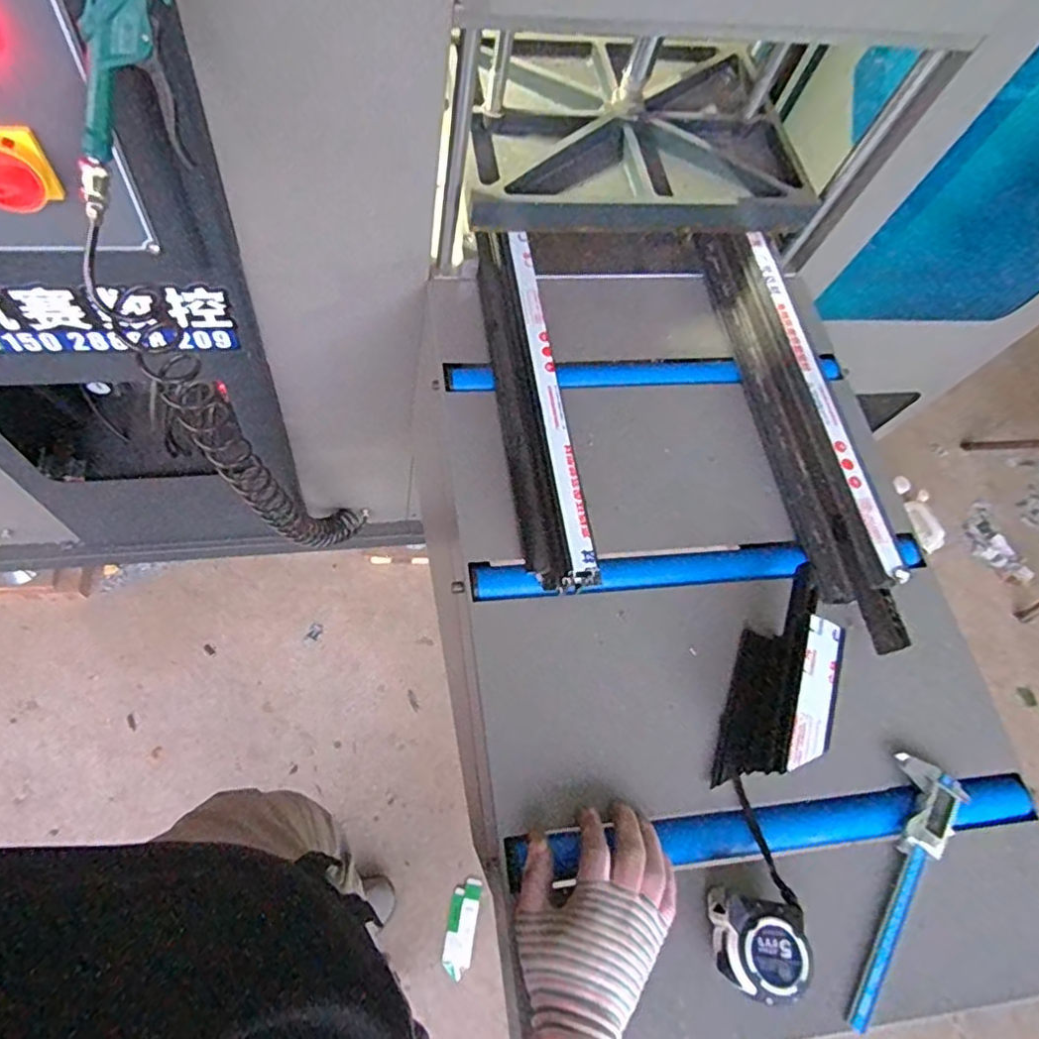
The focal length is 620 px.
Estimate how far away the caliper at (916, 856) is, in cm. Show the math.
Edges: (909, 754), (862, 1034)
Real size ~ 24.8 cm
Size in pixels = sqrt((909 - 862)**2 + (1034 - 754)**2) = 284 px
Depth = focal length * real size / size in pixels = 620 * 24.8 / 284 = 54.1 cm
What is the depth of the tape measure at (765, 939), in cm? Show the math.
Edges: (763, 898), (763, 1004)
Real size ~ 8.5 cm
Size in pixels = 1004 - 898 = 106 px
Depth = focal length * real size / size in pixels = 620 * 8.5 / 106 = 49.7 cm
